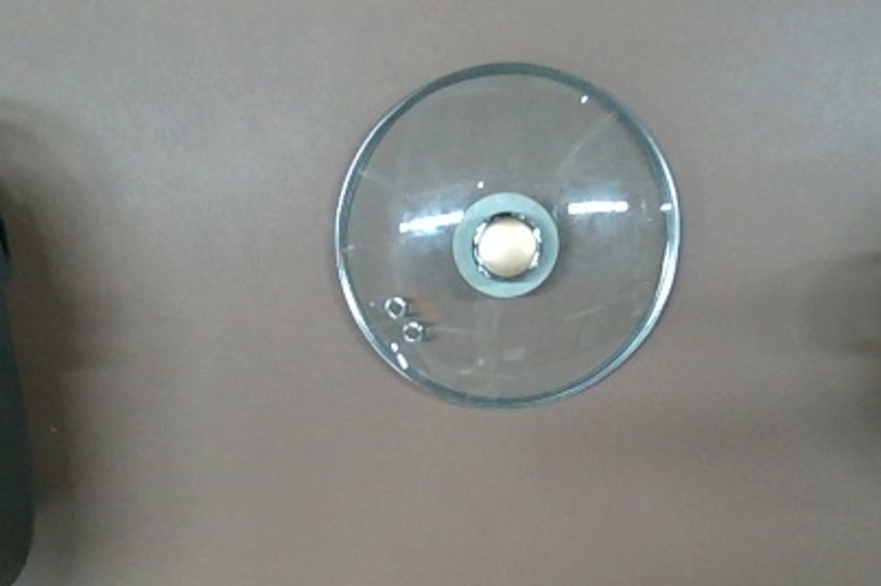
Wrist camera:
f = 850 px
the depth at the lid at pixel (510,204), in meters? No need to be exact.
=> 0.57 meters
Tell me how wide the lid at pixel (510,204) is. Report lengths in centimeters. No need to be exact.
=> 24 centimeters
